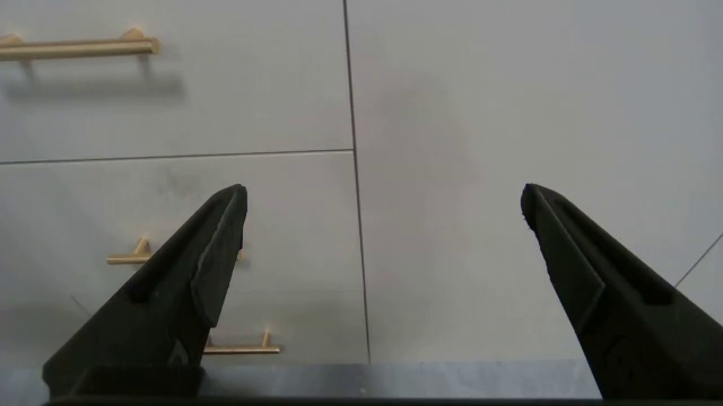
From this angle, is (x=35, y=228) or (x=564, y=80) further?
(x=35, y=228)

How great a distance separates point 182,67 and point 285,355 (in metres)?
0.570

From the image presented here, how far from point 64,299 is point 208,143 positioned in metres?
0.460

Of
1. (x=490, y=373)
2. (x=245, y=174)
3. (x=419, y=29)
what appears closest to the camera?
(x=419, y=29)

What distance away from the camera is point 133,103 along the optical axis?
0.309m

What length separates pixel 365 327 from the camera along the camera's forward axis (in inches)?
23.69

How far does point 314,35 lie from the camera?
0.865 ft

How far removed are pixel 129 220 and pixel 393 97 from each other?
0.333 meters

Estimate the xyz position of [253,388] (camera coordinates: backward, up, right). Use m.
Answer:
(-0.696, -0.350, -0.200)

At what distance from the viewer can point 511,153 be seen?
34.5 centimetres

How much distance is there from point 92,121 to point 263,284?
0.940ft

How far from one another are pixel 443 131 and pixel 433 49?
0.077 m

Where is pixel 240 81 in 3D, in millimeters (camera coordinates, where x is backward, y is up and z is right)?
(-293, 97, -95)

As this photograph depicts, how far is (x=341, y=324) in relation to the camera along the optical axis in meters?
0.594

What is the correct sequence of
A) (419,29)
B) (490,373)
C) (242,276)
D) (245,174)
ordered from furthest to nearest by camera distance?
(490,373) → (242,276) → (245,174) → (419,29)

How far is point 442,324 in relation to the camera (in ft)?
1.937

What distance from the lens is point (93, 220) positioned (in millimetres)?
426

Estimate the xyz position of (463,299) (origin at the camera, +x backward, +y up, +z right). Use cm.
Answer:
(-53.6, -14.0, 15.0)

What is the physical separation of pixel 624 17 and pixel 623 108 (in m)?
0.084

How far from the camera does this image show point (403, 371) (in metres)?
0.691

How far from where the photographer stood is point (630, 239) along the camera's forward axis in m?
0.440

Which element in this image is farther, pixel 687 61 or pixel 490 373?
pixel 490 373

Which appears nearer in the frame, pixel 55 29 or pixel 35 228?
pixel 55 29
